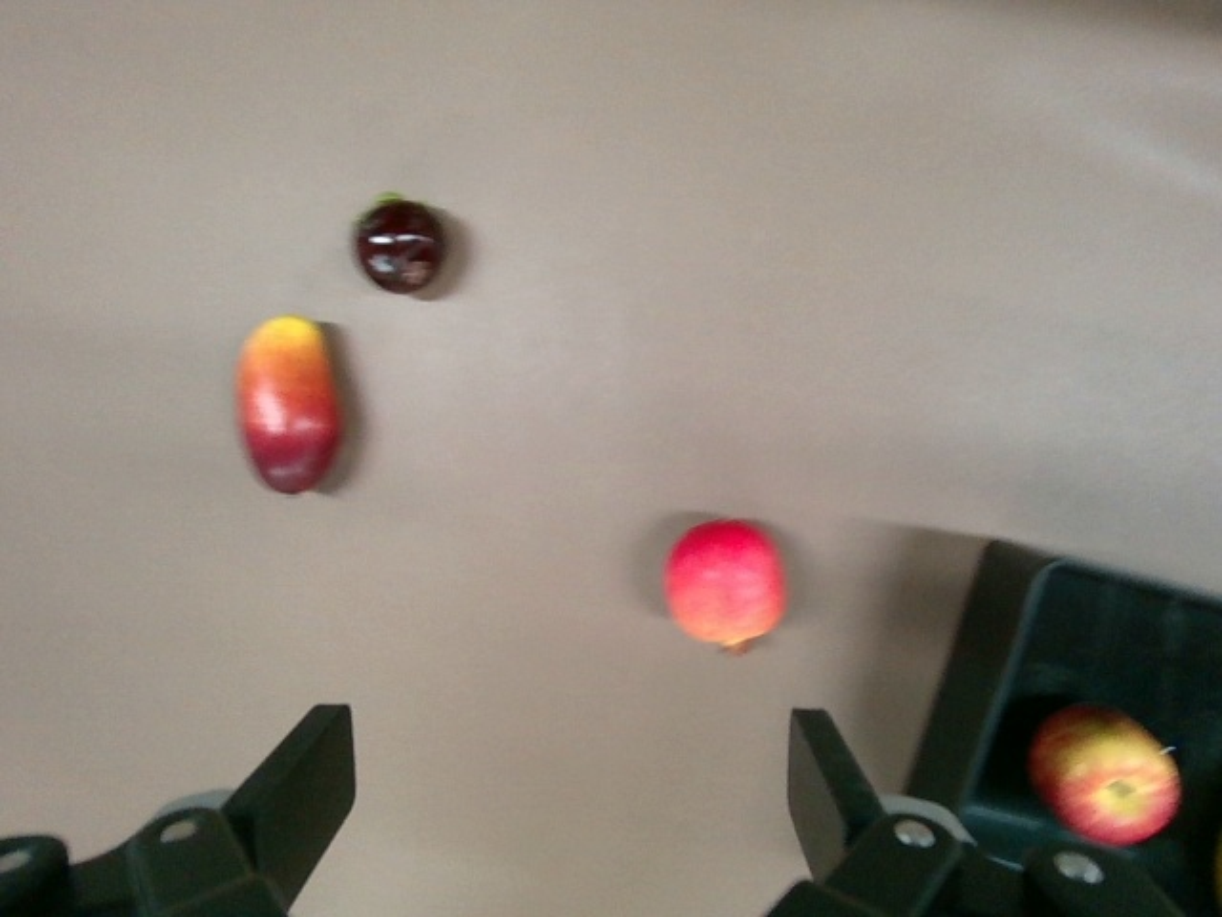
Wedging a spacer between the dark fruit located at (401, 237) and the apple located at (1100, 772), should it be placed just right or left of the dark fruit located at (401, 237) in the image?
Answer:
right
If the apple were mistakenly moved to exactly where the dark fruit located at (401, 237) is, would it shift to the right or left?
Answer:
left
